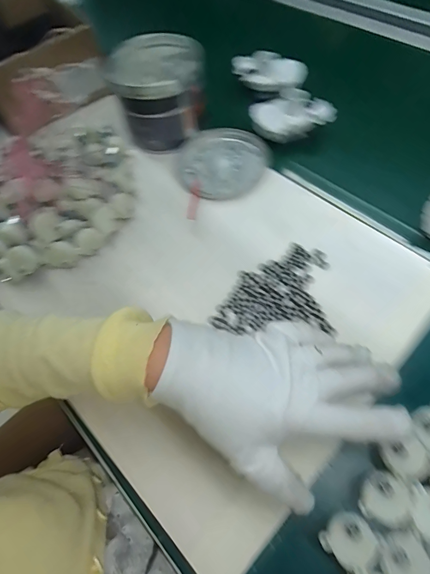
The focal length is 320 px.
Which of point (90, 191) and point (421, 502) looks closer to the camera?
point (421, 502)

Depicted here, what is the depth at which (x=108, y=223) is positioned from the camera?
412mm

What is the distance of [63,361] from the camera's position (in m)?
0.23

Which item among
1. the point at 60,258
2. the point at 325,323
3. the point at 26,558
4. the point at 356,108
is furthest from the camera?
the point at 356,108

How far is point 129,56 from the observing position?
18.89 inches

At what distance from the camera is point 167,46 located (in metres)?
0.48

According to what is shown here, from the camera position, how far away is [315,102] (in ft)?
1.53

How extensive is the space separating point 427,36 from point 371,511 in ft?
2.92

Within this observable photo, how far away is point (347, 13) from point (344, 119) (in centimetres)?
20.7

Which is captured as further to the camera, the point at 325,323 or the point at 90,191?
the point at 90,191

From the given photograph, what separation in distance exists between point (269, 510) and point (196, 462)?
0.07m

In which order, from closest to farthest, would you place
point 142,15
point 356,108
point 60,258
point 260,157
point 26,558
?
point 26,558 → point 60,258 → point 260,157 → point 356,108 → point 142,15

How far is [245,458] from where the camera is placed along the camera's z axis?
209mm

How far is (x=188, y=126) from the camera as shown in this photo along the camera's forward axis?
46.9 cm

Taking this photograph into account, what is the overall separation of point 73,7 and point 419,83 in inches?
33.25

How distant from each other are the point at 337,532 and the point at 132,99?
49.8cm

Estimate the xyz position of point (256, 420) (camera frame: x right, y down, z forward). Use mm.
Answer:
(26, 84, 205)

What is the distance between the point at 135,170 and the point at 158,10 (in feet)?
2.26

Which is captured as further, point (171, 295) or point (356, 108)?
point (356, 108)

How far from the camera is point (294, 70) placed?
0.52 meters

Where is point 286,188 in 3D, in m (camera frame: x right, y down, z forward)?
(0.096, -0.133, 0.437)

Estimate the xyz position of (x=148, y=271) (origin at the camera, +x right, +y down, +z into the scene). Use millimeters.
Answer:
(-84, -19, 408)

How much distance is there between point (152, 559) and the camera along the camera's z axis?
0.30 m
